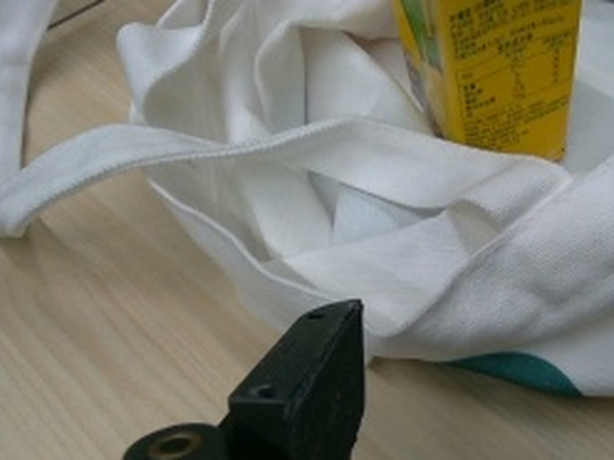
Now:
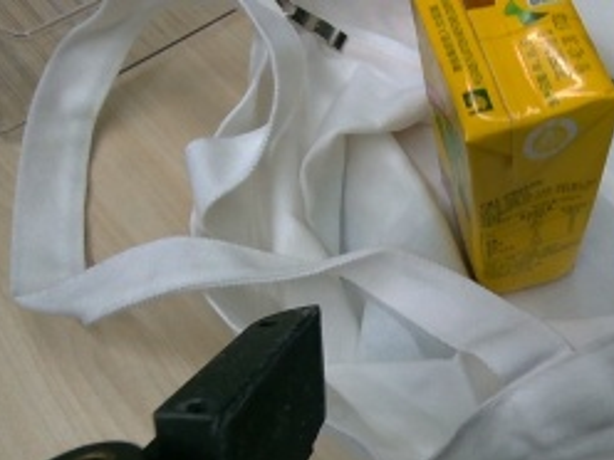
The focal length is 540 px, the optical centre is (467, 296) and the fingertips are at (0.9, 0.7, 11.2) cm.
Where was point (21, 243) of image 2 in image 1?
out of view
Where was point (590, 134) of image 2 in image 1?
out of view
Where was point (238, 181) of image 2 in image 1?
[181, 62]
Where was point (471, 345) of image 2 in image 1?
[460, 194]
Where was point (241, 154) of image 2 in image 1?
[182, 40]
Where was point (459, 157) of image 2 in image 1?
out of view
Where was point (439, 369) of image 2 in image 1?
[425, 229]
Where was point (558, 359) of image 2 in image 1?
[561, 190]
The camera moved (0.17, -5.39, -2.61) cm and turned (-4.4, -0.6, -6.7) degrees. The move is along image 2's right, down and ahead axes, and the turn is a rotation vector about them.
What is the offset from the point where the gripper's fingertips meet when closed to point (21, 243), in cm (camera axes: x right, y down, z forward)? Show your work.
In image 1: out of view, so can't triangulate
Estimated depth ≈ 21.4 cm
Right of the camera ≈ -17.9 cm
Down from the camera ≈ -2.1 cm
From the fingertips = (right, down, depth) - fingertips = (-17.9, -2.1, 21.4) - (0.9, 0.7, 11.2) = (-18.8, -2.8, 10.2) cm
Would the fingertips close on that exact spot? no
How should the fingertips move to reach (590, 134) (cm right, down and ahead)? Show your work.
In image 1: out of view, so can't triangulate
Estimated depth ≈ 14.0 cm
Right of the camera = (x - centre x) × depth / focal length = (590 - 467) × 14.0 / 540 = 3.2 cm
Down from the camera = (y - centre y) × depth / focal length = (134 - 296) × 14.0 / 540 = -4.2 cm
From the fingertips = (right, down, depth) - fingertips = (3.2, -4.2, 14.0) - (0.9, 0.7, 11.2) = (2.3, -4.9, 2.8) cm
Would the fingertips close on that exact spot? no
